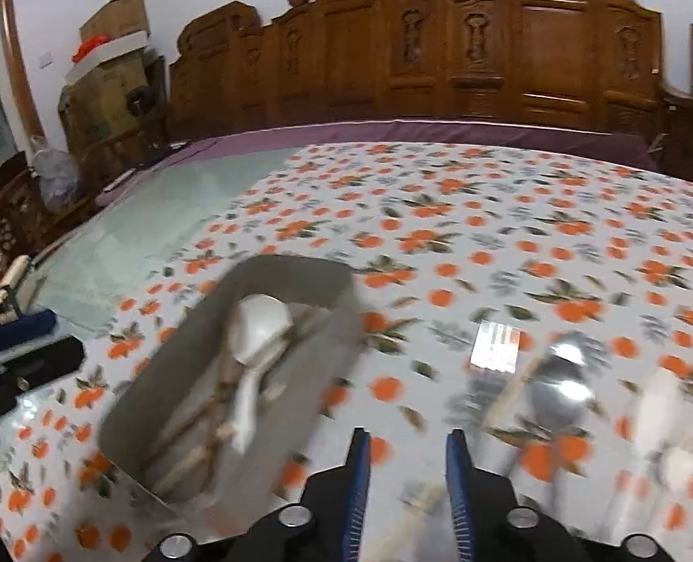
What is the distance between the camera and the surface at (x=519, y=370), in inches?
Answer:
Around 9.9 in
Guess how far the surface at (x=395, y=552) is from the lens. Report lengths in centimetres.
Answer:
Around 17.3 cm
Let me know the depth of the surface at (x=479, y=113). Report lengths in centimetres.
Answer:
Around 115.1 cm
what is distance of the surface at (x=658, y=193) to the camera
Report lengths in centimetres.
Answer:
Around 42.9 cm
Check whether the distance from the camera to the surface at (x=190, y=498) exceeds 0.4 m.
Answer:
No
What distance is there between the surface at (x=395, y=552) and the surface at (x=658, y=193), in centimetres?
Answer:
Around 57.1 cm
